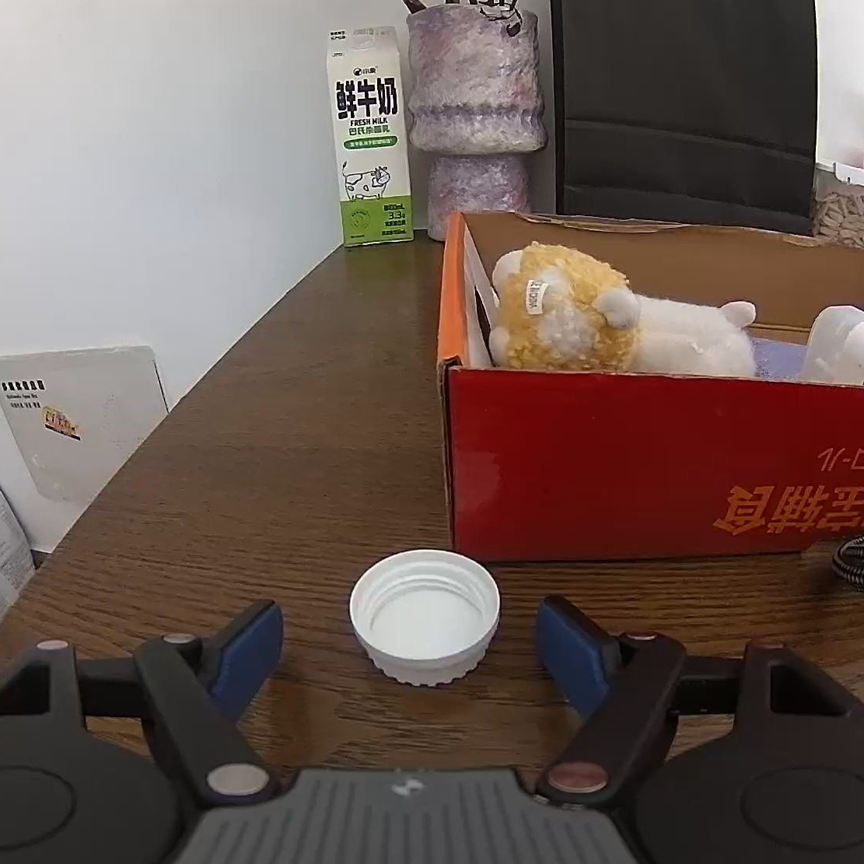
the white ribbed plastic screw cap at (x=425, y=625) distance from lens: 0.157 metres.
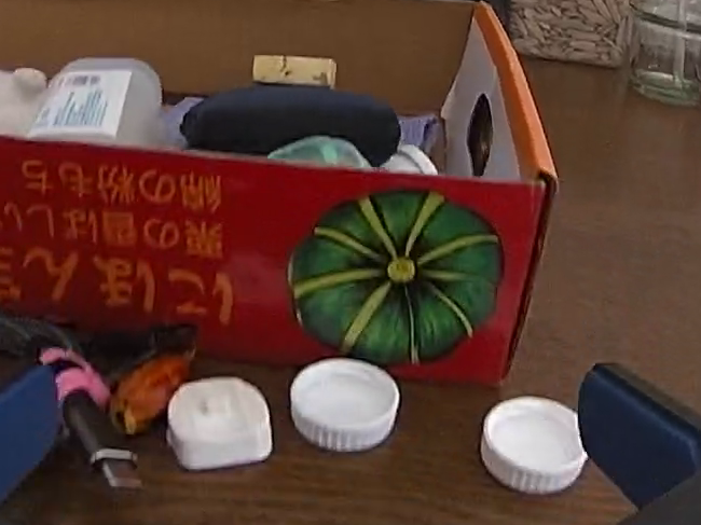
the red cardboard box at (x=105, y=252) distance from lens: 0.231 metres.
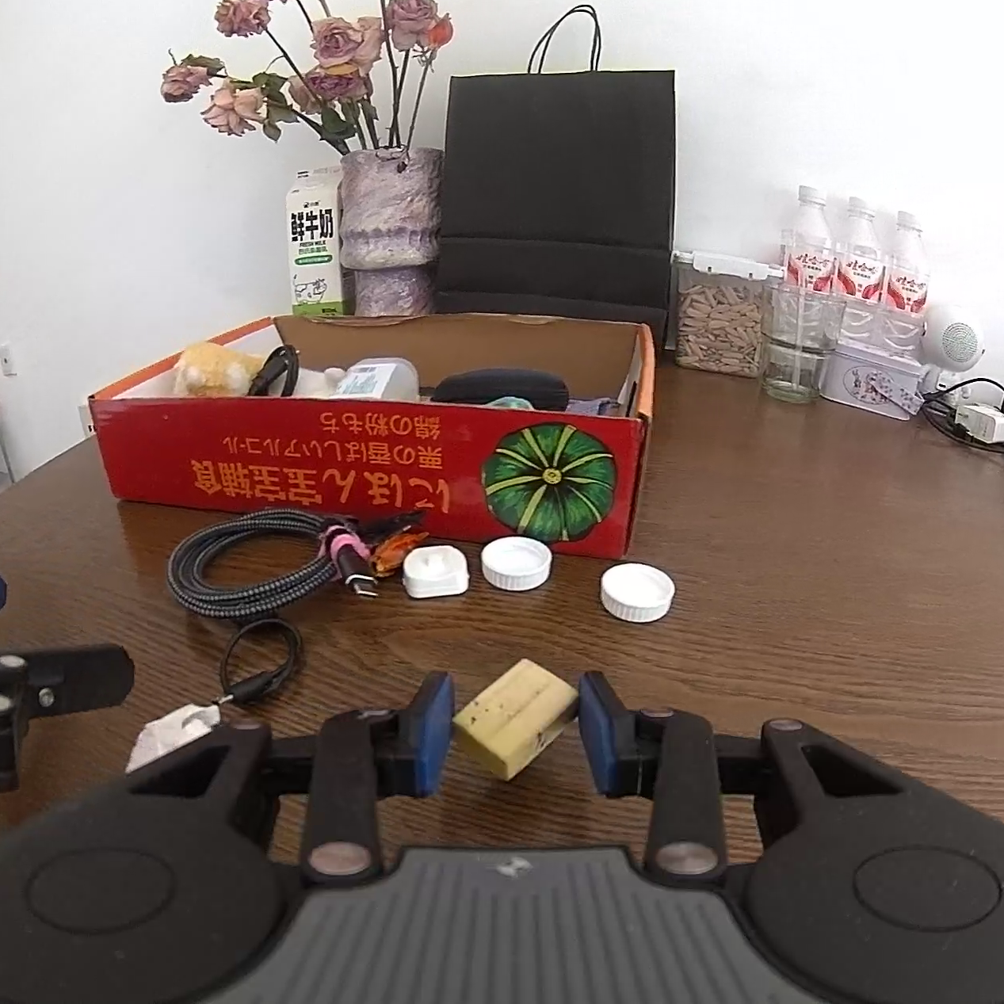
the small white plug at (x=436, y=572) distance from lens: 0.252 metres.
